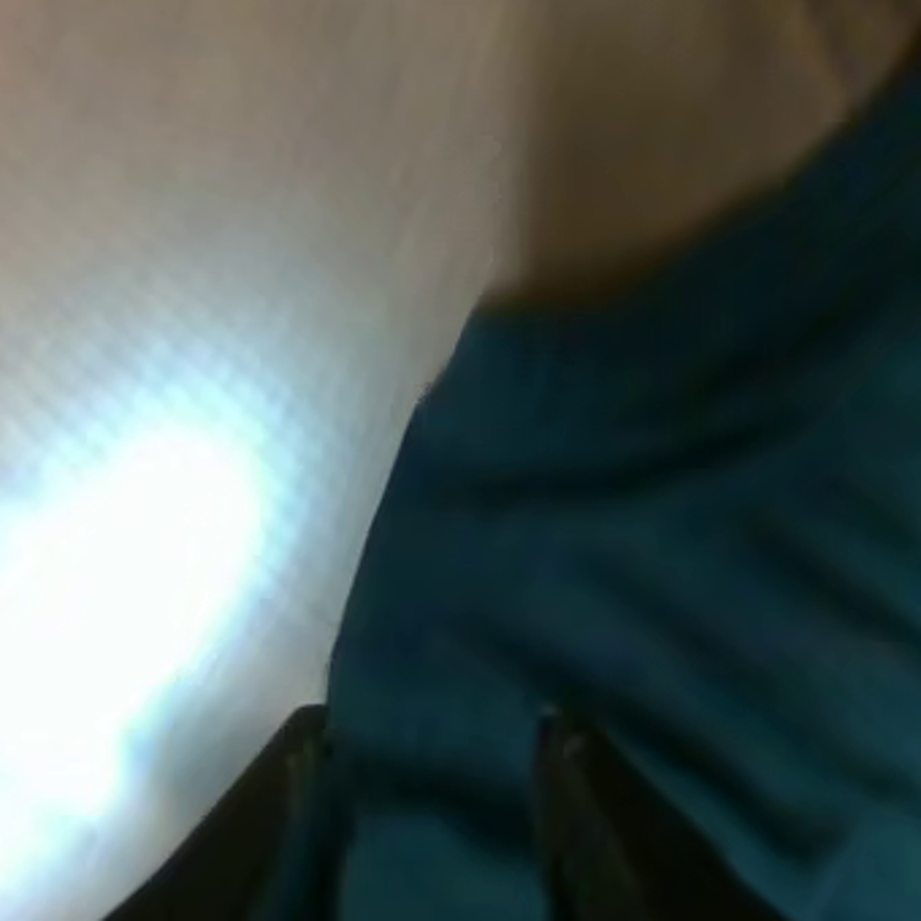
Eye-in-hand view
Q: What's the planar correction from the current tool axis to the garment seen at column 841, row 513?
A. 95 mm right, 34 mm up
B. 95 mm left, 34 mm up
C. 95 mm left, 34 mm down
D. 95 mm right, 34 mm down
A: D
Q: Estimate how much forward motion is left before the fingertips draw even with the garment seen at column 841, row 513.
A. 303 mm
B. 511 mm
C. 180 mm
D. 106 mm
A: D
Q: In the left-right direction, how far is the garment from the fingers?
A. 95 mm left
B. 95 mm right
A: B
